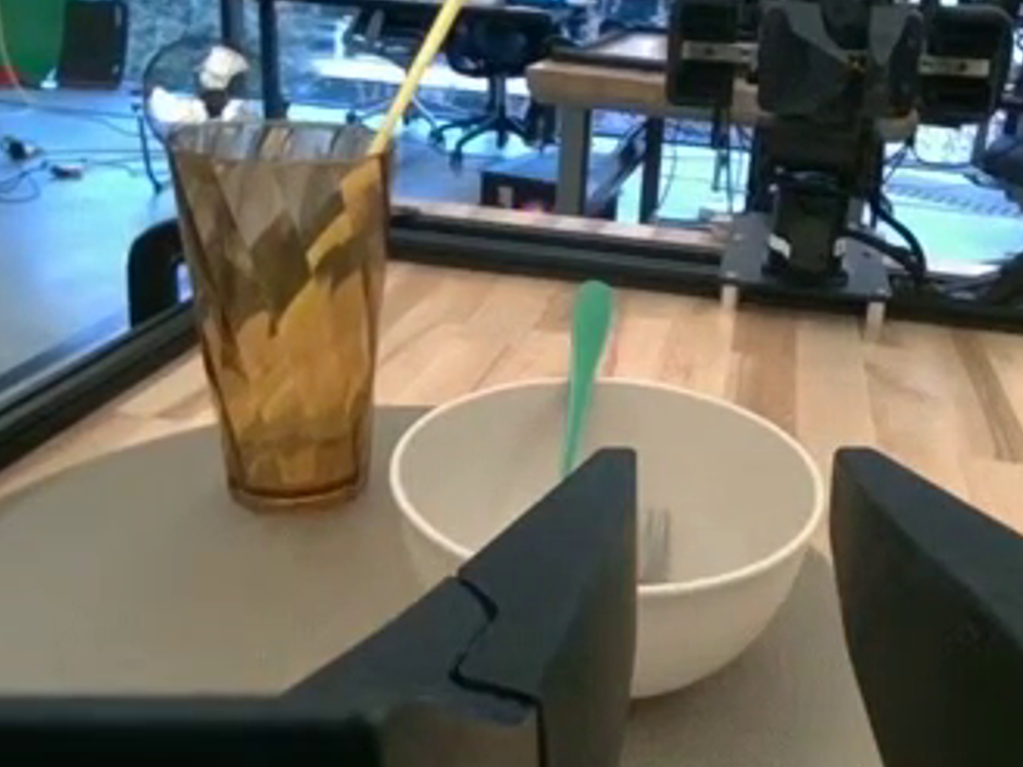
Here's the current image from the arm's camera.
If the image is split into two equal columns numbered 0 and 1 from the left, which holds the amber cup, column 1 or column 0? column 0
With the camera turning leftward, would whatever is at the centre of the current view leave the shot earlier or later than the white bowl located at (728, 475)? later
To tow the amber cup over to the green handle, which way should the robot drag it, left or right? right
